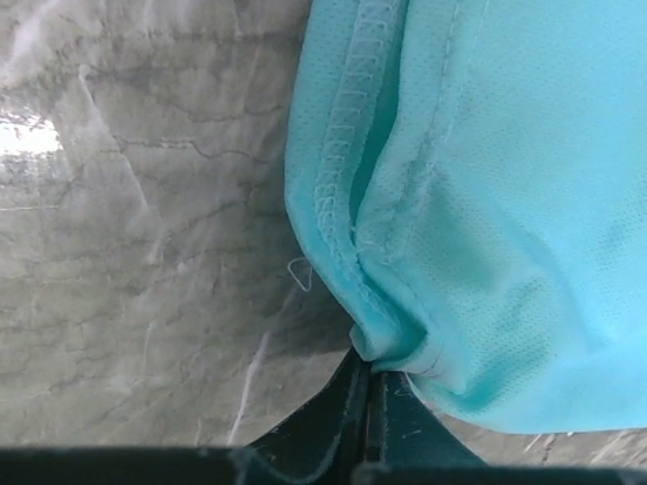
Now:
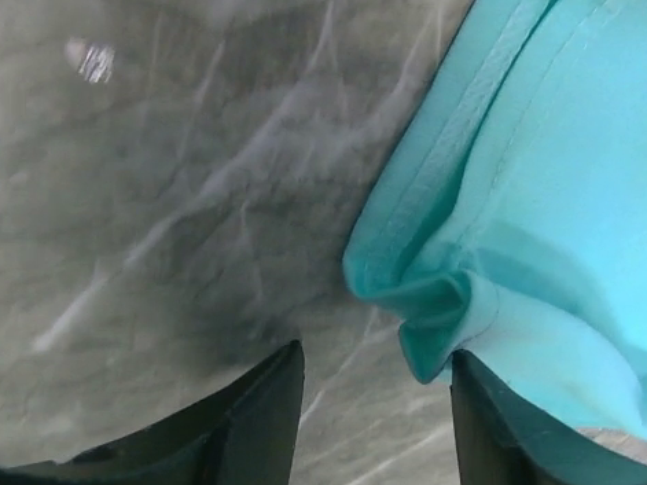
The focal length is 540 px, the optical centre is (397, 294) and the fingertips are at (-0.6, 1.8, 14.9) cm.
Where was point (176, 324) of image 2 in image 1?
[46, 242]
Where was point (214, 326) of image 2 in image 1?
[96, 243]
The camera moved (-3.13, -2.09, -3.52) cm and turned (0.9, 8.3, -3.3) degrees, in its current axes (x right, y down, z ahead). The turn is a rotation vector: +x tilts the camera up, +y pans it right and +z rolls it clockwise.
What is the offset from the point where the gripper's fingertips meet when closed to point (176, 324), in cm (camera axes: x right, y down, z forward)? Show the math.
Match in image 1: (46, 242)
Lens distortion: small
Without the rotation = (46, 242) rotated by (-0.9, -8.3, 3.3) degrees = (-73, 220)
Shift in x = -73 − 176 = -249 px
Pixels from centre = -73 − 397 = -470 px
Depth = (focal length × move right − pixels from centre × move ahead) ÷ shift = (540 × (-3.13) − (-470) × (-3.52)) ÷ (-249) = (-1690.2 − 1654.4) ÷ (-249) = -3344.6 ÷ (-249) = 13.4 cm
Right of the camera = (x − centre x) × depth ÷ focal length = (176 − 397) × 13.4 ÷ 540 = -5.5 cm
Down from the camera = (y − centre y) × depth ÷ focal length = (324 − 294) × 13.4 ÷ 540 = 0.7 cm
Offset = (right, down, depth) − fingertips = (-5.5, 0.7, 13.4) − (-0.6, 1.8, 14.9) = (-4.9, -1.1, -1.5) cm
Would closing now pinch that exact spot? no
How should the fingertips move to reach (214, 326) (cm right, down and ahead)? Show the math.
Match in image 1: (96, 243)
Lens distortion: small
Without the rotation = (96, 243) rotated by (-0.9, -8.3, 3.3) degrees = (-12, 226)
Shift in x = -12 − 214 = -226 px
Pixels from centre = -12 − 397 = -409 px
Depth = (focal length × move right − pixels from centre × move ahead) ÷ shift = (540 × (-3.13) − (-409) × (-3.52)) ÷ (-226) = (-1690.2 − 1439.68) ÷ (-226) = -3129.88 ÷ (-226) = 13.8 cm
Right of the camera = (x − centre x) × depth ÷ focal length = (214 − 397) × 13.8 ÷ 540 = -4.7 cm
Down from the camera = (y − centre y) × depth ÷ focal length = (326 − 294) × 13.8 ÷ 540 = 0.8 cm
Offset = (right, down, depth) − fingertips = (-4.7, 0.8, 13.8) − (-0.6, 1.8, 14.9) = (-4.1, -1.0, -1.1) cm
Would closing now pinch that exact spot? maybe
